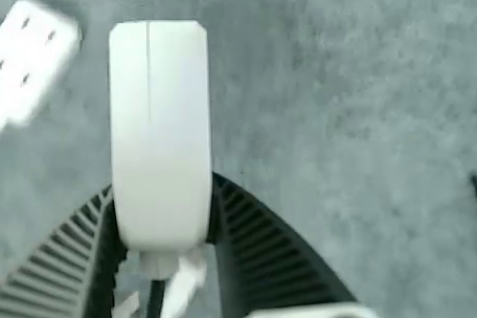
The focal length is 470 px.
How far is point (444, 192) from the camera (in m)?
0.207
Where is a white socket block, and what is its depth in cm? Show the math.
Position in the image: (160, 117)
Edge pixels: (111, 151), (211, 148)
Apparent span = √((211 - 111)² + (151 - 148)²) = 100 px
Physical span ≈ 2.1 cm
Distance = focal length · physical span / apparent span = 470 · 2.1 / 100 = 9.9 cm
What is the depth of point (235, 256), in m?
0.090
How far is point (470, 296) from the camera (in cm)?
21.6
